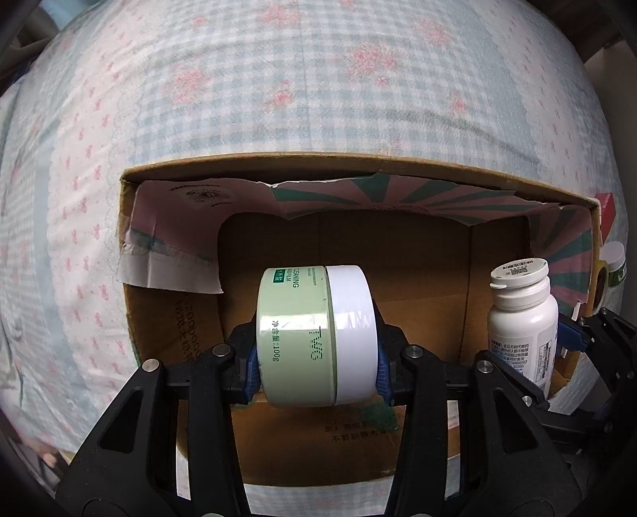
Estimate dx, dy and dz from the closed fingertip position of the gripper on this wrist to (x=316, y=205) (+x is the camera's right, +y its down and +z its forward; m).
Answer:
(-0.001, -0.056, 0.007)

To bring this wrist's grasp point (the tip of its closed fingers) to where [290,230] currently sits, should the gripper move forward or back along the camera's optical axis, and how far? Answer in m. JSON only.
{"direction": "forward", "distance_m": 0.043}

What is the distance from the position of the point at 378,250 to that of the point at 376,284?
26 mm

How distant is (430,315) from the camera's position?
0.609ft

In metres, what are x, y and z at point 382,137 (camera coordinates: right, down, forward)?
(0.051, -0.084, 0.177)

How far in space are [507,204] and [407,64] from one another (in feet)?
0.529

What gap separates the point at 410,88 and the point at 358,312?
19.8cm

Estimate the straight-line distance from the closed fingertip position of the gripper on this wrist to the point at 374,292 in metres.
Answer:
0.067

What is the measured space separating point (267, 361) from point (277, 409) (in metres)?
0.119

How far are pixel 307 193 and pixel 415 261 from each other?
116 millimetres

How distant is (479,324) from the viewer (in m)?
0.189

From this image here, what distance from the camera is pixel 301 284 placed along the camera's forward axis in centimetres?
9.2

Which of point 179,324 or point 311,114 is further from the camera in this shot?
point 311,114

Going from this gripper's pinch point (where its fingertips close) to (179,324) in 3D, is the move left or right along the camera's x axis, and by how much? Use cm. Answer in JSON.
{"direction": "left", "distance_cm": 7.6}

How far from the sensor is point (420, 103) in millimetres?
176

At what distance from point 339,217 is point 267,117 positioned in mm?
98

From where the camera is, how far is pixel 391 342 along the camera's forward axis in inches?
3.27

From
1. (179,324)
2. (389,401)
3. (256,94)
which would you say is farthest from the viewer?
(256,94)

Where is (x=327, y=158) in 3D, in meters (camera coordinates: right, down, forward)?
(0.003, -0.029, 0.081)

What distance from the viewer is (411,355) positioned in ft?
0.239

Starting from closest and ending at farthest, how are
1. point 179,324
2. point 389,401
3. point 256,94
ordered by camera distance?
point 389,401, point 179,324, point 256,94

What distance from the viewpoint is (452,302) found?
187mm

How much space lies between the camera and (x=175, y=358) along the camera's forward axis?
0.104 meters

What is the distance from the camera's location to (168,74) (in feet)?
0.537

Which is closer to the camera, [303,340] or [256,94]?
[303,340]

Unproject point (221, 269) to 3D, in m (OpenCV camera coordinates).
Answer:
(-0.072, 0.020, 0.171)

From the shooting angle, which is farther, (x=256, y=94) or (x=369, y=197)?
(x=256, y=94)
